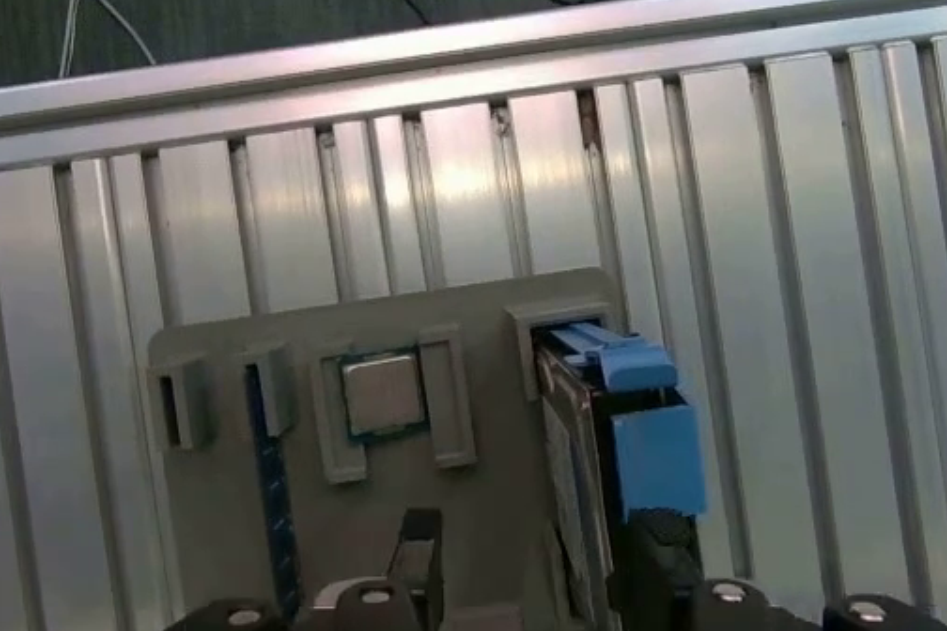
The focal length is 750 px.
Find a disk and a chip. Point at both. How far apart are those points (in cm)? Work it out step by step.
Disk: pixel (645, 451), depth ≈ 17.8 cm
Chip: pixel (386, 393), depth ≈ 31.8 cm
Offset in the image plane ≈ 8.2 cm
Depth offset = 31.8 − 17.8 = 14.0 cm
Distance = √(offset in the image plane² + depth offset²) = √(8.2² + 14.0²) = 16.2 cm
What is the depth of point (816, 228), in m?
0.342
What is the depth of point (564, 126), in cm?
34.1
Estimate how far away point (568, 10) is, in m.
0.339
